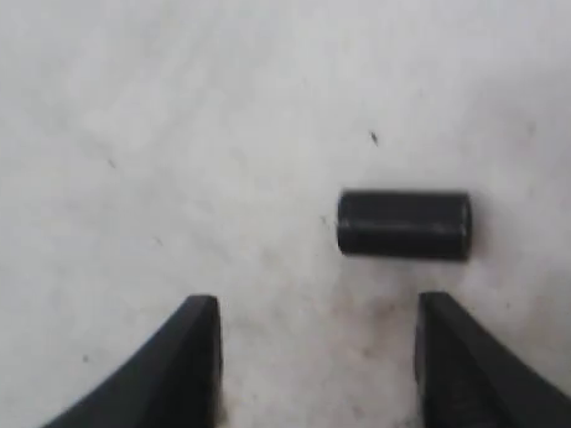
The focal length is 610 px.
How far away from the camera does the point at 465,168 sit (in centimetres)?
17.2

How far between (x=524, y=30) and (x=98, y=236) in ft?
0.503

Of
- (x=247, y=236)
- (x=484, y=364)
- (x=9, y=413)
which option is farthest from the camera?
(x=9, y=413)

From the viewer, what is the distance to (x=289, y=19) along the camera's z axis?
188 millimetres

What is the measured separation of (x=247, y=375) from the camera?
199 millimetres

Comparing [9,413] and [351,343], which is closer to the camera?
[351,343]

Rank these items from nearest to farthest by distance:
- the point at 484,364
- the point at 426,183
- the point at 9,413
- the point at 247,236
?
the point at 484,364 → the point at 426,183 → the point at 247,236 → the point at 9,413

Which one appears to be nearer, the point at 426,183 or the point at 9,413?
the point at 426,183

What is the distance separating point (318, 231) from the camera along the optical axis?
189 mm

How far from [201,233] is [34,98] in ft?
0.268

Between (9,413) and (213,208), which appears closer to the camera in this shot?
(213,208)

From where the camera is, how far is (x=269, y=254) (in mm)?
195

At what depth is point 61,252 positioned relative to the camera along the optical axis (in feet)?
0.726

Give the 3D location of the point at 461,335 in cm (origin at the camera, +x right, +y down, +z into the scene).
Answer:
(2.8, 1.9, 9.7)

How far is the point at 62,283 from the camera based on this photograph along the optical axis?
0.727 ft

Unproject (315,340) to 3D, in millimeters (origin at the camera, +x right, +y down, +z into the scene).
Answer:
(9, 39, 191)

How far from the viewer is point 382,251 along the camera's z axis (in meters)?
0.170

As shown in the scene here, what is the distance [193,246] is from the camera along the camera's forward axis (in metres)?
0.203

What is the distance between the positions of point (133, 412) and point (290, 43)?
136 millimetres

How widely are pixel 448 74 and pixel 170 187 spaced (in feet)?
0.320

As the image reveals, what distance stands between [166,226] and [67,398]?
0.071 m

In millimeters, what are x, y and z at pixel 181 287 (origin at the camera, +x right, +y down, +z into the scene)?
(-34, 24, 206)

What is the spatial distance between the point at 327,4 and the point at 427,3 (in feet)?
0.101
